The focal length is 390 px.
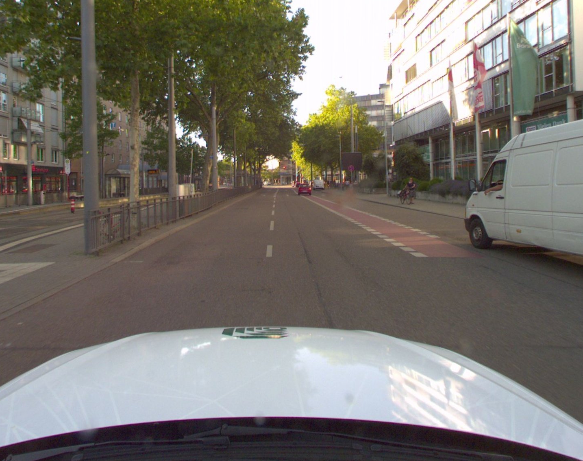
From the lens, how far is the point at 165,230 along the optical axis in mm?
11737

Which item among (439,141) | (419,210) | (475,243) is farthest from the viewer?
(439,141)

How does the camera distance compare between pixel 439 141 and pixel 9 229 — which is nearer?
pixel 9 229

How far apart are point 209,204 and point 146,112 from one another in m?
18.2

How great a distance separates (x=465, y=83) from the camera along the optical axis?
38.2 meters

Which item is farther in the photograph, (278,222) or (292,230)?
(278,222)

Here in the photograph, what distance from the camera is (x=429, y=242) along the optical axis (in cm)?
1034

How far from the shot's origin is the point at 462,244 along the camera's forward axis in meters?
9.94

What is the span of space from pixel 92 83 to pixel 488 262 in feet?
28.9

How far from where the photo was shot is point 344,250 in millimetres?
8818

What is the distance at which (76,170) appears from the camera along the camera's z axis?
182ft

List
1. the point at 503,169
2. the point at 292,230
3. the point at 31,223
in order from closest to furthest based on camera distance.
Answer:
the point at 503,169 < the point at 292,230 < the point at 31,223

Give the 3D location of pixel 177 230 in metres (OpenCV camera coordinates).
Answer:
(-3.66, 0.01, 12.21)

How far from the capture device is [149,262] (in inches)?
296

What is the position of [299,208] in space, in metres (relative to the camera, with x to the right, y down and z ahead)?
(0.36, -1.28, 22.73)

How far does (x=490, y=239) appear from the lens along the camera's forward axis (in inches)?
360

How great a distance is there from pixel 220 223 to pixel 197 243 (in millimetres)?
4975

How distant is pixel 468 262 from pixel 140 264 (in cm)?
607

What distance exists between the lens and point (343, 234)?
11.6m

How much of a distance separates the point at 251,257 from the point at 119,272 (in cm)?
254

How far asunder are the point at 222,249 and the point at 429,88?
44.5m

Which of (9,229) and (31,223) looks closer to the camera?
(9,229)

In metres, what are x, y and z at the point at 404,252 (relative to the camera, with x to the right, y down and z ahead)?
(2.32, 0.42, 8.77)
